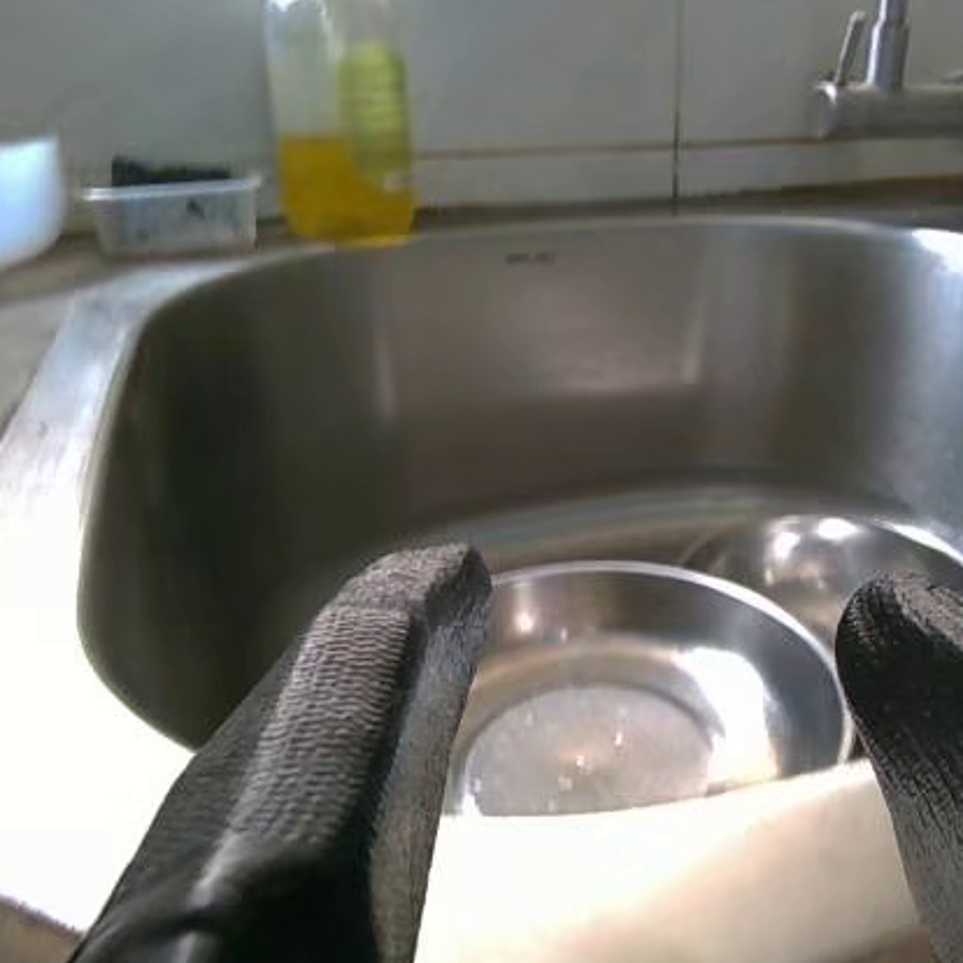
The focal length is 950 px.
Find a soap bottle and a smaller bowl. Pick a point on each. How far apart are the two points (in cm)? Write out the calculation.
Soap bottle: pixel (340, 101), depth ≈ 48.5 cm
Smaller bowl: pixel (633, 682), depth ≈ 41.2 cm
Difference in the image plane ≈ 32.0 cm
Depth difference = 48.5 - 41.2 = 7.3 cm
Distance = √(difference in the image plane² + depth difference²) = √(32.0² + 7.3²) = 32.8 cm
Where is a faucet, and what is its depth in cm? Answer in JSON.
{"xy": [878, 105], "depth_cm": 54.6}
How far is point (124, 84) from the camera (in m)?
0.505
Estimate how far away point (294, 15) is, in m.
0.476
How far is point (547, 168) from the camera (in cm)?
60.8
